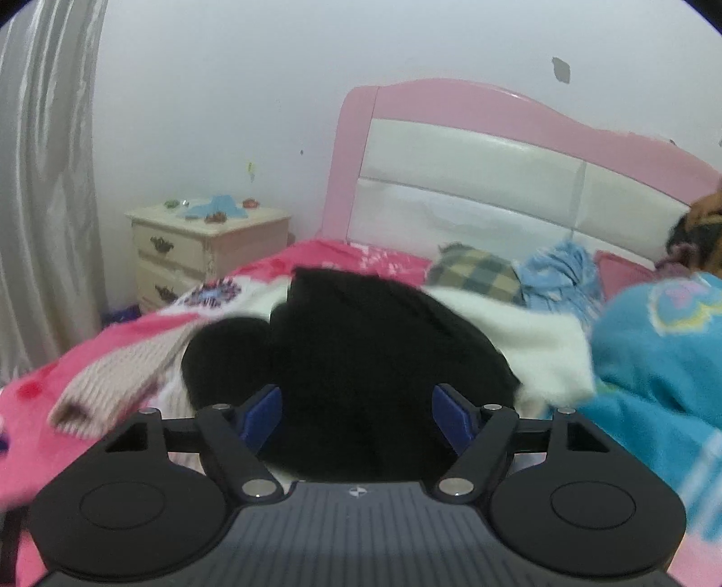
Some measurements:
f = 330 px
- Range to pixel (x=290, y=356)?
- 257 millimeters
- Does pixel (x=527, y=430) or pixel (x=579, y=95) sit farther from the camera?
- Pixel (x=579, y=95)
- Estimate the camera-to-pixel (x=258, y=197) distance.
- 1242 millimeters
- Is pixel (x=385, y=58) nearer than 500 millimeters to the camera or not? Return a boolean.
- False
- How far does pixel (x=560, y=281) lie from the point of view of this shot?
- 621 millimeters
